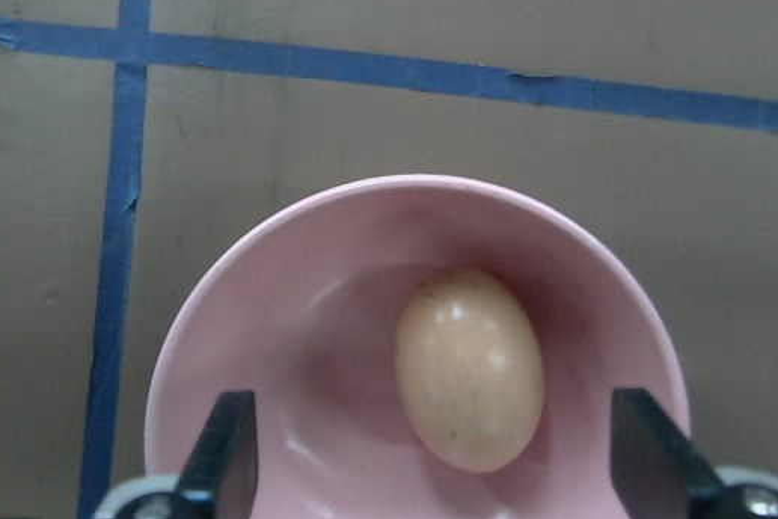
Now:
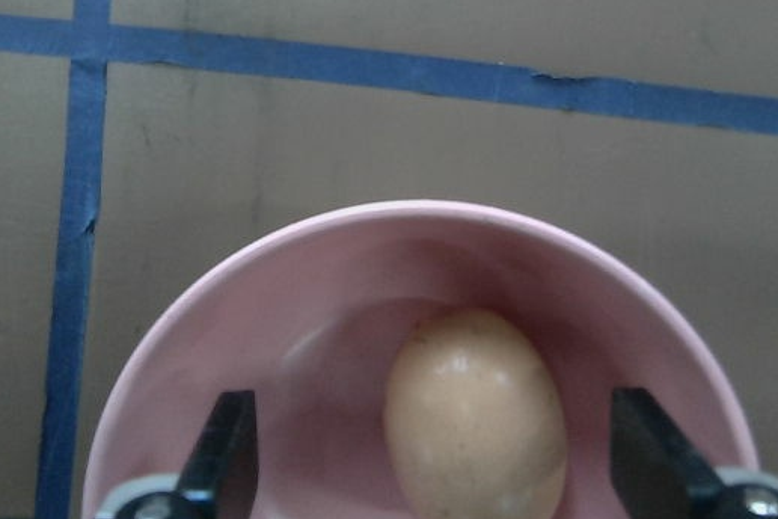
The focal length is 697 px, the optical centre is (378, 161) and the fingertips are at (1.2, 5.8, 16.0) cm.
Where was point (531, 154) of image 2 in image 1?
[507, 141]
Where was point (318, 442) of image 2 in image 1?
[332, 384]
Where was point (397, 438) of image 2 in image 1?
[405, 373]
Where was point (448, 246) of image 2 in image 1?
[443, 217]
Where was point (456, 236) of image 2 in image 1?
[449, 207]
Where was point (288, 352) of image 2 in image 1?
[307, 307]
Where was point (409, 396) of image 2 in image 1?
[415, 340]
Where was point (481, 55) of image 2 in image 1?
[465, 57]
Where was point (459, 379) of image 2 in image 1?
[457, 326]
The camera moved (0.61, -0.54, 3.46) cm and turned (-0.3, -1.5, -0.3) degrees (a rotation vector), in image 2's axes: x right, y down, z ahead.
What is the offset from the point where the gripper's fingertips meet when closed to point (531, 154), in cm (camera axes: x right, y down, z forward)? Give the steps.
Same point in image 1: (507, 141)
Lens distortion: small
With the camera's turn undone = (507, 141) rotated by (0.3, 1.5, 0.3) degrees = (526, 138)
Shift in y = 138 - 154 = -16 px
Pixels from centre = 138 - 161 = -23 px
Depth = (focal length * move down - pixels from centre * move ahead) / shift = (697 * (-0.54) - (-23) * 3.46) / (-16) = (-376.38 - (-79.58)) / (-16) = -296.8 / (-16) = 18.6 cm
Right of the camera = (x - centre x) * depth / focal length = (531 - 378) * 18.6 / 697 = 4.1 cm
Down from the camera = (y - centre y) * depth / focal length = (154 - 161) * 18.6 / 697 = -0.2 cm
Offset = (right, down, depth) - fingertips = (4.1, -0.2, 18.6) - (1.2, 5.8, 16.0) = (2.9, -6.0, 2.6) cm
Is that point where the fingertips would close? no
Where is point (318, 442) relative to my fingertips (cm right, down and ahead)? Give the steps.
Same point in image 1: (332, 384)
Lens distortion: small
With the camera's turn undone = (332, 384) rotated by (0.3, 1.5, 0.3) degrees = (349, 379)
Shift in y = 379 - 442 = -63 px
Pixels from centre = 379 - 161 = 218 px
Depth = (focal length * move down - pixels from centre * move ahead) / shift = (697 * (-0.54) - 218 * 3.46) / (-63) = (-376.38 - 754.28) / (-63) = -1130.66 / (-63) = 17.9 cm
Right of the camera = (x - centre x) * depth / focal length = (318 - 378) * 17.9 / 697 = -1.5 cm
Down from the camera = (y - centre y) * depth / focal length = (442 - 161) * 17.9 / 697 = 7.2 cm
Offset = (right, down, depth) - fingertips = (-1.5, 7.2, 17.9) - (1.2, 5.8, 16.0) = (-2.7, 1.4, 1.9) cm
Is that point where the fingertips would close? no
